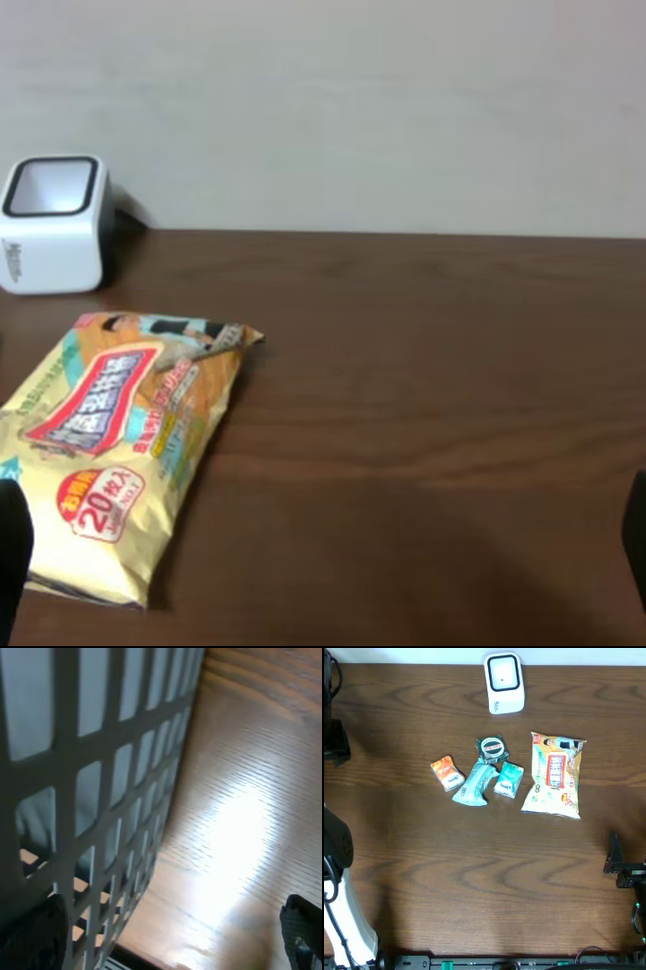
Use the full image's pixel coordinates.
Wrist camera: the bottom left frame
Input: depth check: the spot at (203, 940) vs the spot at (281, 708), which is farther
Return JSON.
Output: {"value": "spot at (203, 940)"}
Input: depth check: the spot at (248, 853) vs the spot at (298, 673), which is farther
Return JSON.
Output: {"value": "spot at (248, 853)"}
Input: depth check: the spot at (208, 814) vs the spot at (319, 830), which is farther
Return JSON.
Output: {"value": "spot at (208, 814)"}
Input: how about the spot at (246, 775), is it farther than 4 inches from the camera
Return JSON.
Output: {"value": true}
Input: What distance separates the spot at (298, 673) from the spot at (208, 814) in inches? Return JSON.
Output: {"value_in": 5.5}
